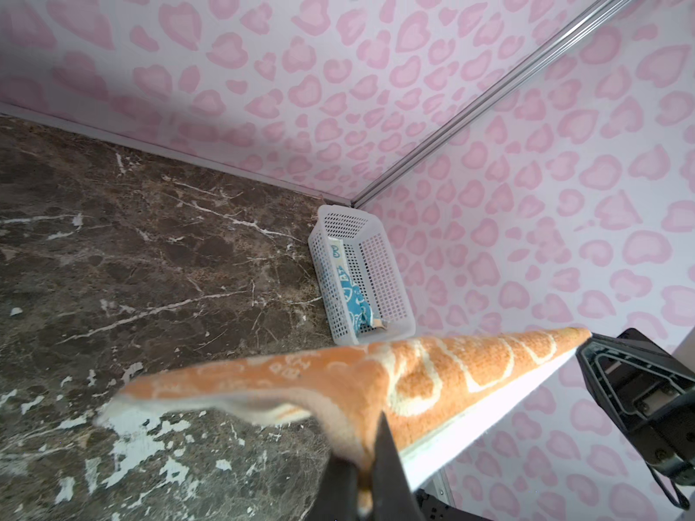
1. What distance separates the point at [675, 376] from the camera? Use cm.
I'd estimate 20.9 centimetres.
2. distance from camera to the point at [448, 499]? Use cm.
Depth: 78.2 centimetres.
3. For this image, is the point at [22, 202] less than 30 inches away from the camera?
Yes
